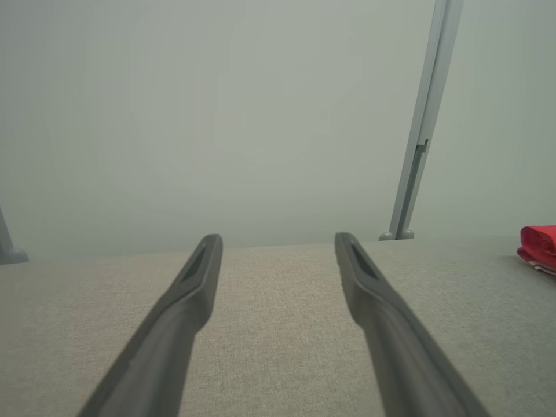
Input: Which is closer to where the photo was taken from, pixel (267, 208) or pixel (143, 256)?
1. pixel (267, 208)
2. pixel (143, 256)
Output: 2.
Input: What's the spatial distance between pixel (68, 198) and pixel (216, 34)?
1. 18.5 in
2. 10.8 in
Output: 1.
Input: Camera-wise, pixel (435, 315) or pixel (68, 198), which is closer?
1. pixel (68, 198)
2. pixel (435, 315)
Output: 2.
Input: Could you estimate how far pixel (216, 34) is from the camera?
1. 22.6 in
2. 41.8 in
Output: 1.
Input: Range to pixel (180, 131)?
1. 51.1 in
2. 24.4 in
3. 11.6 in
Output: 2.
Input: How far off is pixel (376, 293) from whoever took this picture?
1. 7.9 in
2. 4.8 in
3. 12.9 in
4. 2.9 in
Output: 4.
